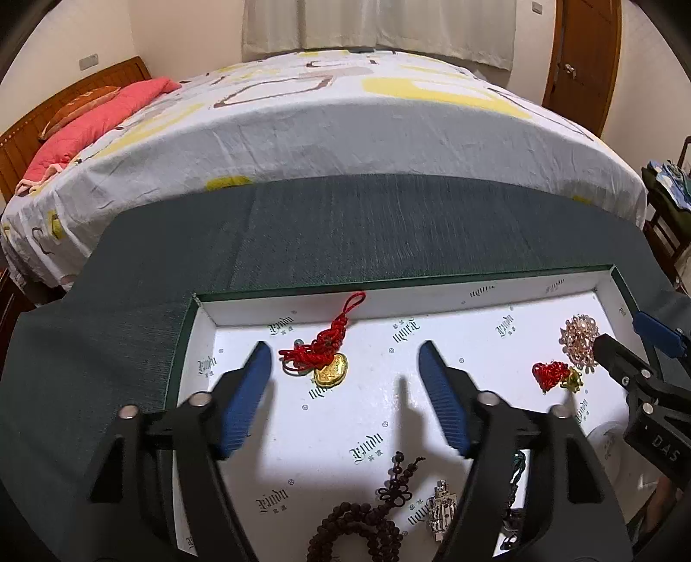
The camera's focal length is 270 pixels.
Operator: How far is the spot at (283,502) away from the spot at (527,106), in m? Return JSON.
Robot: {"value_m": 0.657}
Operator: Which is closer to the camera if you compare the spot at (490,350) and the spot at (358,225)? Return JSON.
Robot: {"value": "spot at (490,350)"}
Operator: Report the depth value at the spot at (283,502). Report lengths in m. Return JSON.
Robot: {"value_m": 0.098}
